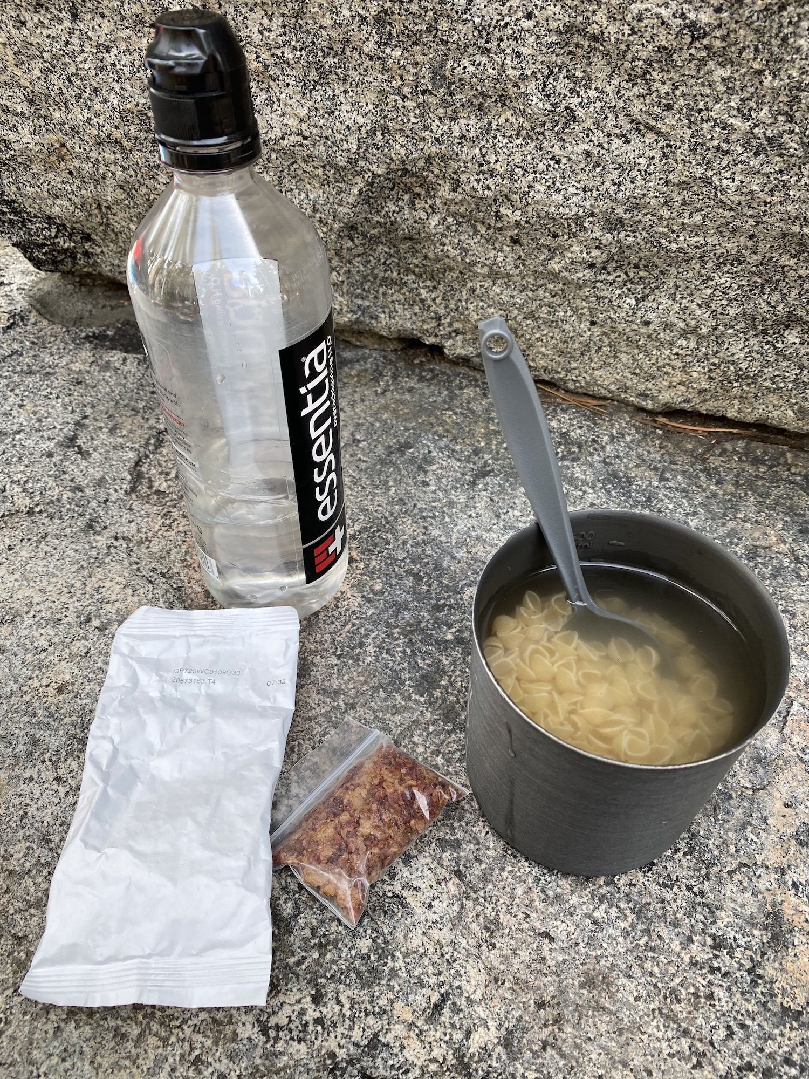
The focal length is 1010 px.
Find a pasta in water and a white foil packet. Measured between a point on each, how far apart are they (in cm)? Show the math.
Pasta in water: at (610, 684), depth ≈ 34.1 cm
White foil packet: at (172, 818), depth ≈ 35.2 cm
Difference in the image plane ≈ 15.8 cm
Depth difference = 35.2 − 34.1 = 1.1 cm
Total distance = √(difference in the image plane² + depth difference²) = √(15.8² + 1.1²) = 15.8 cm
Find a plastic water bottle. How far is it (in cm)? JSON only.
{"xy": [239, 333], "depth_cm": 37.5}
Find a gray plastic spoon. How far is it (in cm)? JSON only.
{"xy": [546, 482], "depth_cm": 33.2}
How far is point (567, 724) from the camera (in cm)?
32.9
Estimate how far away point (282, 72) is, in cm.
42.6
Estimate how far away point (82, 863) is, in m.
0.342
